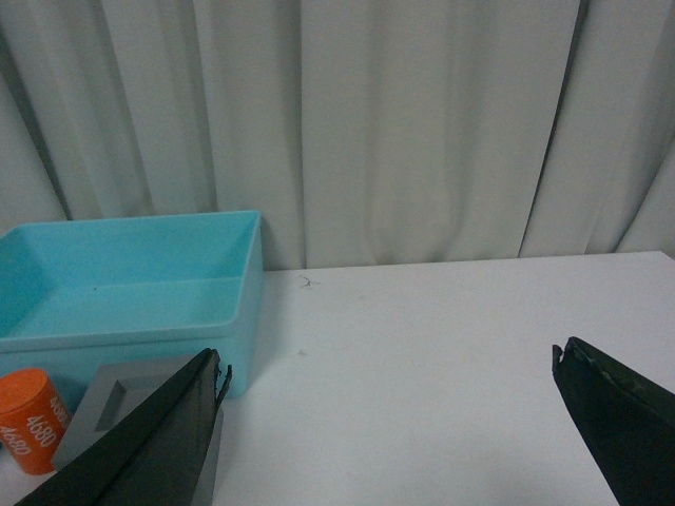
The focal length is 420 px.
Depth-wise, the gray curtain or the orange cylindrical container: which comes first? The orange cylindrical container
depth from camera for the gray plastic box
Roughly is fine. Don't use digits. Thirty-four centimetres
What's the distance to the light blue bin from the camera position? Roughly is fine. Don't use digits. Fifty-seven centimetres
